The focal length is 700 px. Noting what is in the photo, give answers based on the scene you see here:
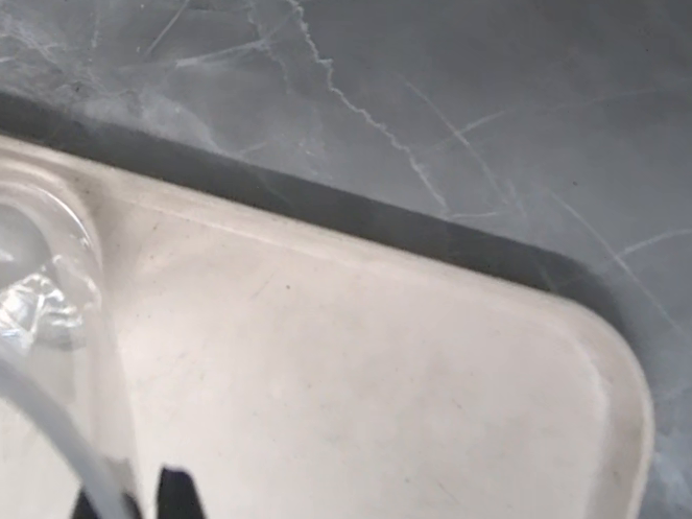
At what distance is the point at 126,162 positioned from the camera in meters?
0.213

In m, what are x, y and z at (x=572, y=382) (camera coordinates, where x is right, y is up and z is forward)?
(0.062, -0.031, 0.254)

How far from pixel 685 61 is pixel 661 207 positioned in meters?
0.043

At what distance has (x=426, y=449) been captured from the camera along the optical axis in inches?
9.70

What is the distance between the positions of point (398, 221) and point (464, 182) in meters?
0.024

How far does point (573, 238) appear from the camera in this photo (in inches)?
9.92

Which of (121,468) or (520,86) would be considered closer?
(121,468)

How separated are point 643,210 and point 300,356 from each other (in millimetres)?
114

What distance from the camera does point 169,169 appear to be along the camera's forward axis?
21.7 centimetres

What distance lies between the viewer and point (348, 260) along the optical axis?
0.231 m

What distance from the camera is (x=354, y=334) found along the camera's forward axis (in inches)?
9.26

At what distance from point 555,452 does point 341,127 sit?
0.365ft

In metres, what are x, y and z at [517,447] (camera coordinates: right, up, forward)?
(0.046, -0.050, 0.253)

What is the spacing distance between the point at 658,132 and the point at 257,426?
0.492ft

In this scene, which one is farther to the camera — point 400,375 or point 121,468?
point 400,375

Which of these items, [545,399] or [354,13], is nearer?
[354,13]

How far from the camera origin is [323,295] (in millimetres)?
231

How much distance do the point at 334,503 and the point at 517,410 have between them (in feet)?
0.201

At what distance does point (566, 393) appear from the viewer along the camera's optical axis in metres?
0.254

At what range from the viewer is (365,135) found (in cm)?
23.1

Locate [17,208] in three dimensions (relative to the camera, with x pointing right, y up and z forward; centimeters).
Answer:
(-9.7, 1.3, 19.8)
